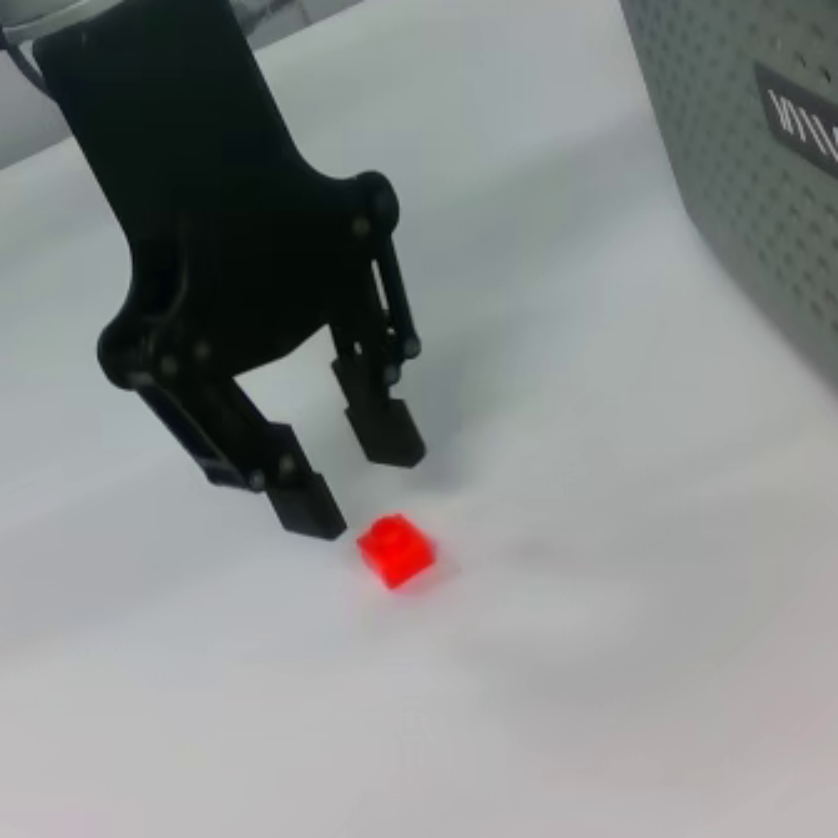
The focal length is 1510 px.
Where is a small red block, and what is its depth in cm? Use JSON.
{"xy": [397, 549], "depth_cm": 43.2}
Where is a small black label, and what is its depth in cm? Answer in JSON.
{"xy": [806, 123], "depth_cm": 35.0}
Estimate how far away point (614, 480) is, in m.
0.438
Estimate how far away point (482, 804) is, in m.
0.364
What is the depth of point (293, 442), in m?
0.414
